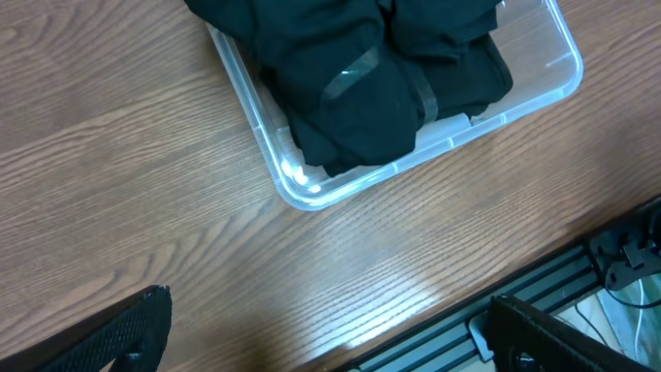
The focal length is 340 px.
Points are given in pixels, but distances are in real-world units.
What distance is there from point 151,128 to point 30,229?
6.48 inches

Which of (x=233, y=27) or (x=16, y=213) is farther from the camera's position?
(x=16, y=213)

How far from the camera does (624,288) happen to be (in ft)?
1.357

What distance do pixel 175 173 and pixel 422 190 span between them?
11.23 inches

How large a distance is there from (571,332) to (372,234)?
1.068 feet

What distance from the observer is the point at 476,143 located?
0.411 meters

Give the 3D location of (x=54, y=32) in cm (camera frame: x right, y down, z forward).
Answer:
(-30.2, -16.9, 36.2)

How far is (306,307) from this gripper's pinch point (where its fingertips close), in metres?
0.306

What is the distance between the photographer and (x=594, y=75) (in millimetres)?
433

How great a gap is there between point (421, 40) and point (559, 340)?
260 millimetres

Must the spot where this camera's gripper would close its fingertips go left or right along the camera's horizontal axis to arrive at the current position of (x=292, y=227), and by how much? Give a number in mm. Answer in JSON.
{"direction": "left", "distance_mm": 43}

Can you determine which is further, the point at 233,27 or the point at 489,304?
the point at 489,304

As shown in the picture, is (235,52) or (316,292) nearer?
(235,52)

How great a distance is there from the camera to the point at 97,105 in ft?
1.195

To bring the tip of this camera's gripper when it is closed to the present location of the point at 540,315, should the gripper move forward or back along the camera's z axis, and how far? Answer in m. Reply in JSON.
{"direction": "back", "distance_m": 0.019}

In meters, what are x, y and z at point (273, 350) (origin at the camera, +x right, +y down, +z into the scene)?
(-0.066, 0.184, 0.376)

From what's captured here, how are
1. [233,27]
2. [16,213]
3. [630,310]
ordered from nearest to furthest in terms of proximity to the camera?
[233,27]
[16,213]
[630,310]

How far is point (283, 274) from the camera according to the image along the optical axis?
38.0cm

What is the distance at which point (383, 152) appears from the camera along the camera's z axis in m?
0.269

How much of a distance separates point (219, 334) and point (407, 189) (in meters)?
0.270

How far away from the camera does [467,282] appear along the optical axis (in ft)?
1.324

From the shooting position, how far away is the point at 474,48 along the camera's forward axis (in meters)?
0.322

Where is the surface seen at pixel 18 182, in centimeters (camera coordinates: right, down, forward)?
(-33.3, -0.5, 35.3)

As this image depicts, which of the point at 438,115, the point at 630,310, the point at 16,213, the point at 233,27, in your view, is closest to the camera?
the point at 233,27

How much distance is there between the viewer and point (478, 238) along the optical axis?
0.407 metres

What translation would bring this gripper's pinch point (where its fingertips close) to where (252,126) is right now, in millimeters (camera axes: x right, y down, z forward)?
(-58, -79, 155)

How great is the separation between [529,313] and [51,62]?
1.576 feet
